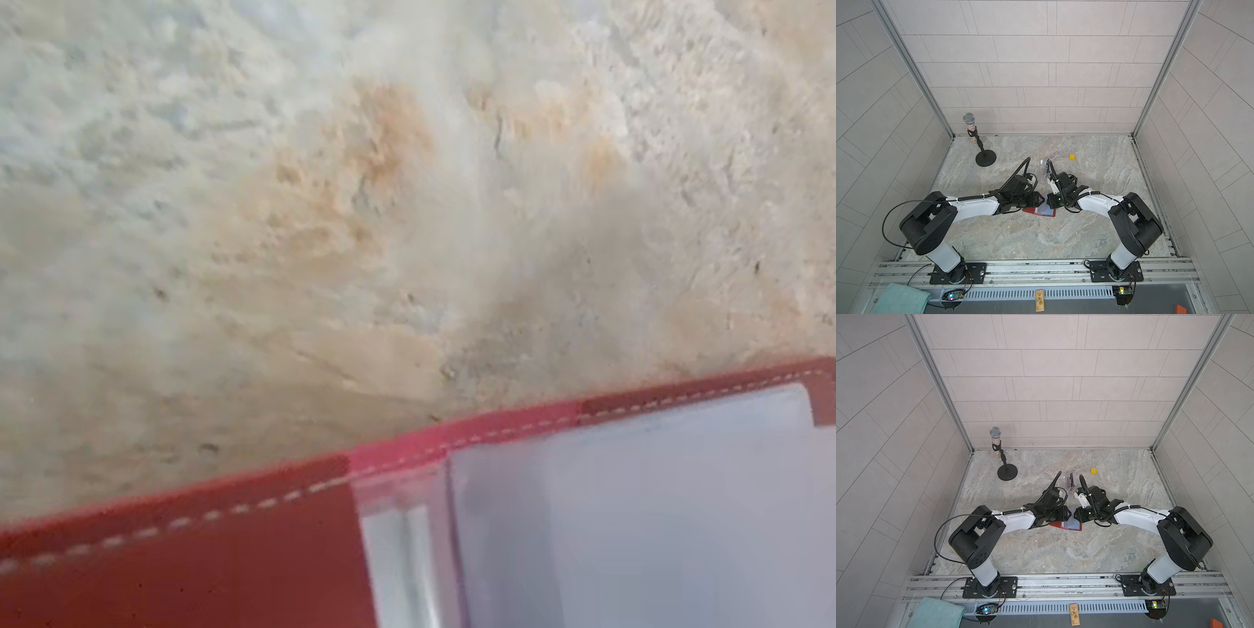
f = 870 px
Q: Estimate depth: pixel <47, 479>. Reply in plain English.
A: Somewhere near 10.9 centimetres.
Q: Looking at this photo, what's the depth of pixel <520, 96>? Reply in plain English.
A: About 13.0 centimetres from the camera.
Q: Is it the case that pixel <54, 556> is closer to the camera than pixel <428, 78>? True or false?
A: True.
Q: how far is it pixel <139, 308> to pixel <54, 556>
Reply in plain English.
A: Roughly 2.6 centimetres in a straight line.
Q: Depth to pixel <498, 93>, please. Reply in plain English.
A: Estimated at 12.9 centimetres.
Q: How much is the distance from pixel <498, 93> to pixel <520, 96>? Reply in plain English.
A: Just about 0.3 centimetres.
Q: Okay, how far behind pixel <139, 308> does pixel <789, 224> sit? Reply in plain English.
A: Pixel <789, 224> is 3.4 centimetres farther back.
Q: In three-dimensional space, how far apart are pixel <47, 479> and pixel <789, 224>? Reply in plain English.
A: Around 11.5 centimetres, point to point.
